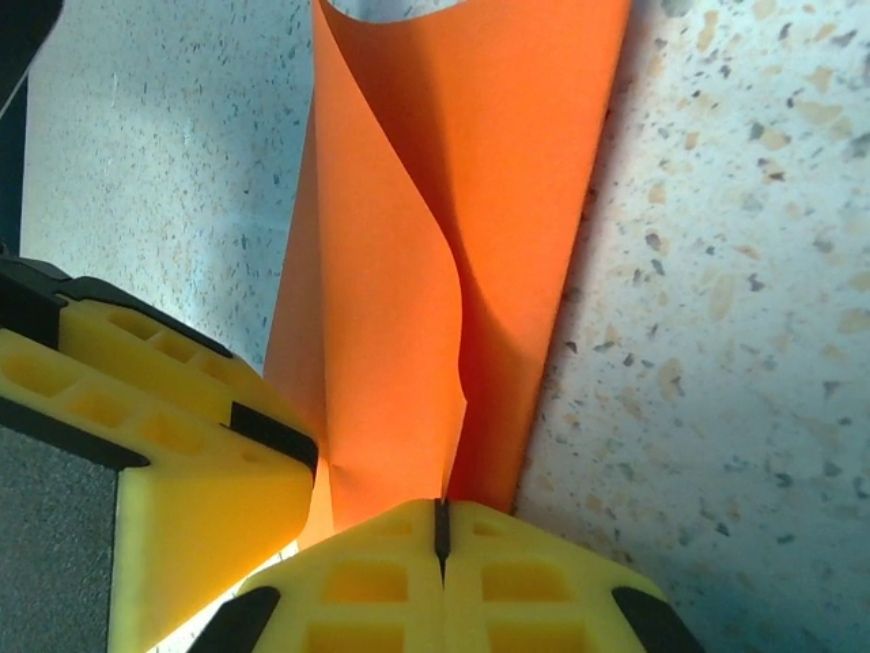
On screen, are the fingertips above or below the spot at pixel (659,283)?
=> Below
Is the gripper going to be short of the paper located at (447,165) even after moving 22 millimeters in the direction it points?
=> Yes
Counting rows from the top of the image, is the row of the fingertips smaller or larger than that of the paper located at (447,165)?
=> Larger
